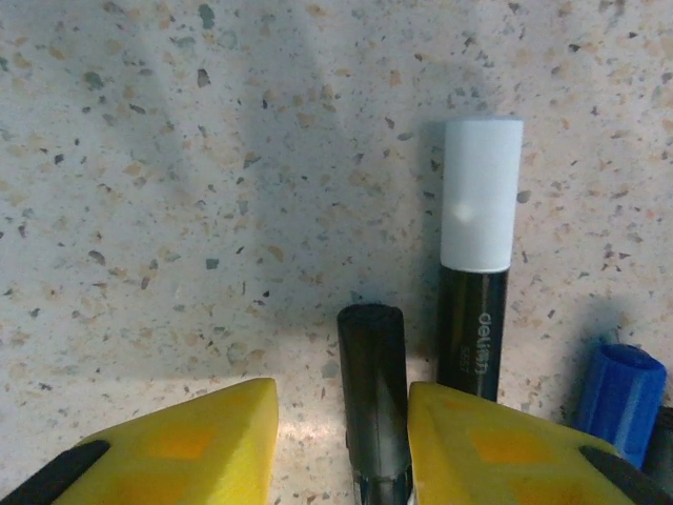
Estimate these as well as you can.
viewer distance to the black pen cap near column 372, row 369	8.9 cm
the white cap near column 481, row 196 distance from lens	8.2 cm
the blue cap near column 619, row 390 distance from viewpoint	9.4 cm
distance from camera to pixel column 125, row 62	8.3 cm
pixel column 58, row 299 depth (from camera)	9.4 cm
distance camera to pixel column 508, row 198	8.3 cm
